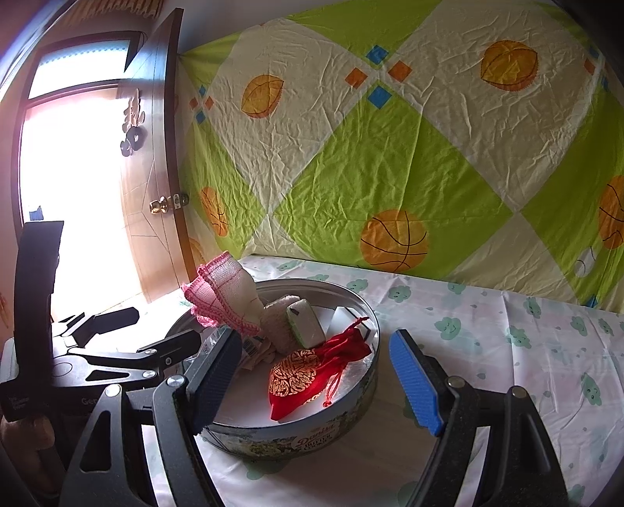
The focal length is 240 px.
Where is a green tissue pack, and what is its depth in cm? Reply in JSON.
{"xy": [306, 321], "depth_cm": 24.4}
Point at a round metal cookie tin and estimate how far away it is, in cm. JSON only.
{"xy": [296, 441], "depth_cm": 15.9}
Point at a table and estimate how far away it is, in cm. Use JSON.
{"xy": [506, 334], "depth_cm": 27.6}
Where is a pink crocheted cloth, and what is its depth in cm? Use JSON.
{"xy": [225, 290], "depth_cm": 26.8}
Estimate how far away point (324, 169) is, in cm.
48.0
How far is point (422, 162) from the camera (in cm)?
37.3
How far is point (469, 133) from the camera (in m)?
0.30
